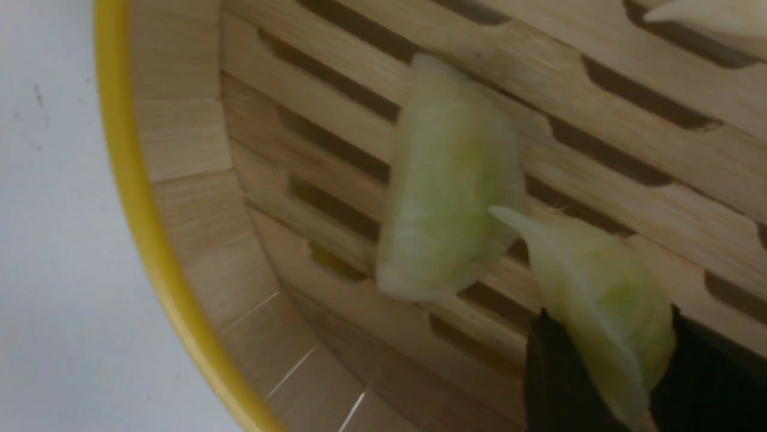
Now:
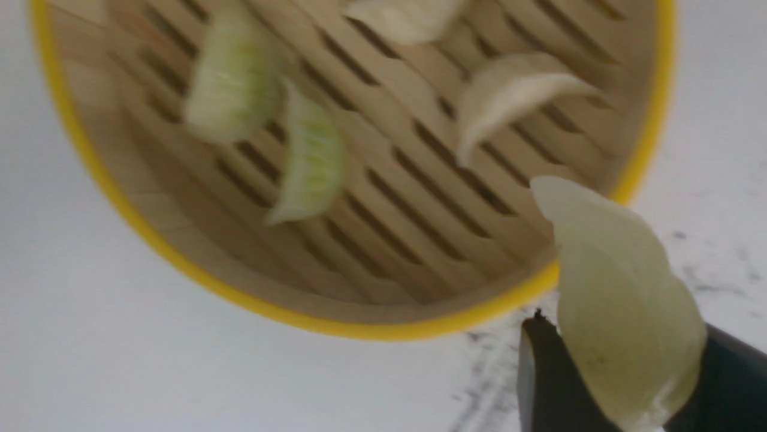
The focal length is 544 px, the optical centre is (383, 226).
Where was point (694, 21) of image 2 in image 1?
out of view
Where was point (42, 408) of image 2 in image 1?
out of view
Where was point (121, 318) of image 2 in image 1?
out of view
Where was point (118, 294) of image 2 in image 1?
out of view
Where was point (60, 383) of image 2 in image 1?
out of view
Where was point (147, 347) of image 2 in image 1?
out of view
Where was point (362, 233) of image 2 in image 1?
hidden
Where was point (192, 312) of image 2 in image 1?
out of view
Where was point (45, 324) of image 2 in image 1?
out of view
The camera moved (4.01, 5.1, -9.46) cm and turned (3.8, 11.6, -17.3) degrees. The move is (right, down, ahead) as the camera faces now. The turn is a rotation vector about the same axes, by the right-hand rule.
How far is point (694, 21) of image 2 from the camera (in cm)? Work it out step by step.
Match in image 1: out of view, so can't triangulate
Depth: about 22.1 cm
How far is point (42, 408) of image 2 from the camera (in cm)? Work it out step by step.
Match in image 1: out of view, so can't triangulate
Depth: about 28.8 cm
